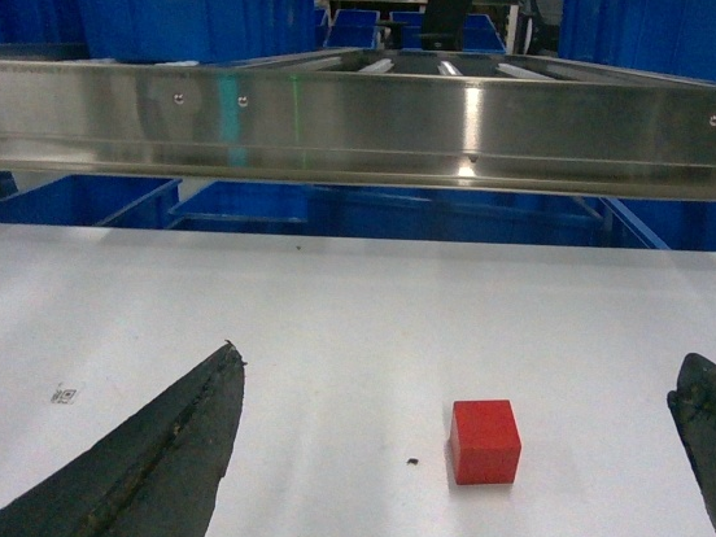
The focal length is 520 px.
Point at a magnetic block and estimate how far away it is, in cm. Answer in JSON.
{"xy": [484, 440], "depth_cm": 29.6}
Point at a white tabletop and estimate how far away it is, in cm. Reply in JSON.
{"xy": [374, 302], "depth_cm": 46.3}
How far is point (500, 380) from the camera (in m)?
0.387
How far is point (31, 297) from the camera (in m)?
0.454
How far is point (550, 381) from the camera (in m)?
0.388
